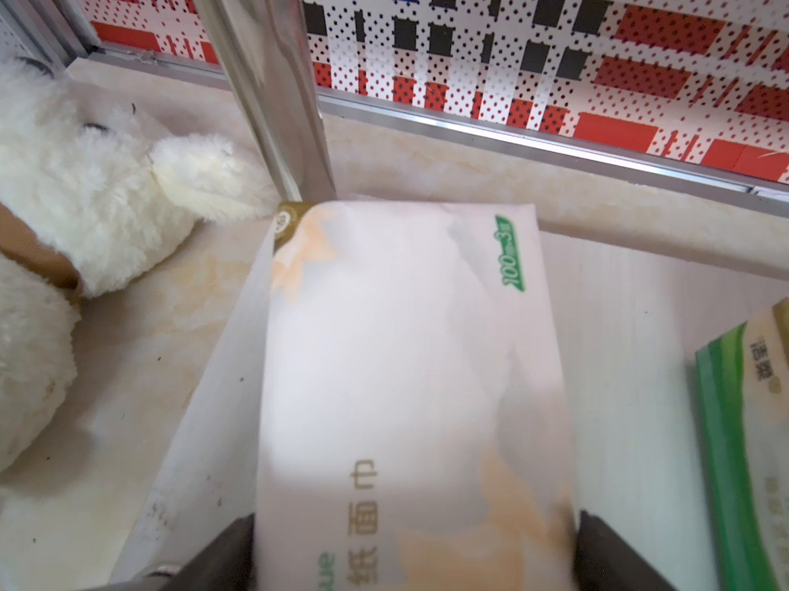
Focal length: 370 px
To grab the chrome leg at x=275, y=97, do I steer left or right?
Left

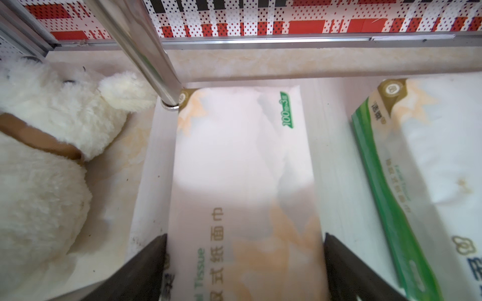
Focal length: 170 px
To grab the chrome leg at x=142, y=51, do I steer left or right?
Left

